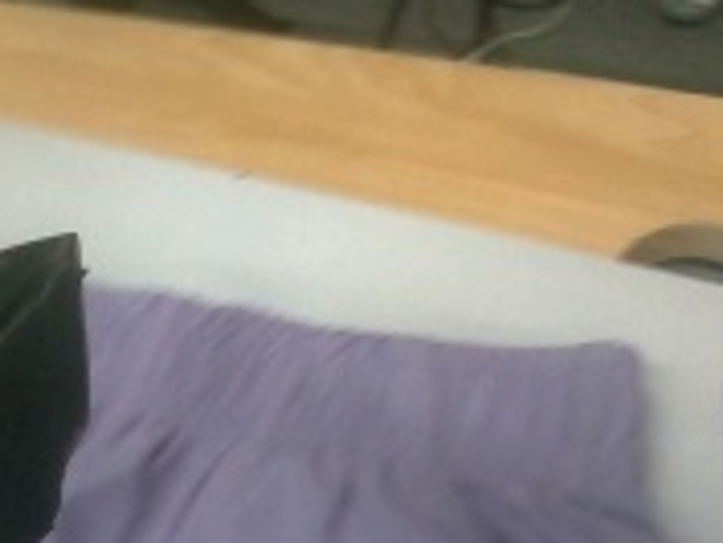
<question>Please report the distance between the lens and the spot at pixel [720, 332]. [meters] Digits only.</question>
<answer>0.240</answer>
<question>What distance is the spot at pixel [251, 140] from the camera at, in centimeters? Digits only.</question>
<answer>35.7</answer>
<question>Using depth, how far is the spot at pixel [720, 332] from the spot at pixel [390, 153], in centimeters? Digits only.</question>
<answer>14.2</answer>
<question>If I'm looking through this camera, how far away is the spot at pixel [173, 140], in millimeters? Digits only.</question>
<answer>367</answer>
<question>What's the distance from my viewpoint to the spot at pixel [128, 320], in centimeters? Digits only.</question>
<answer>25.9</answer>
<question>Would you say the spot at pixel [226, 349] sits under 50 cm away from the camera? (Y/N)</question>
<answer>Y.</answer>
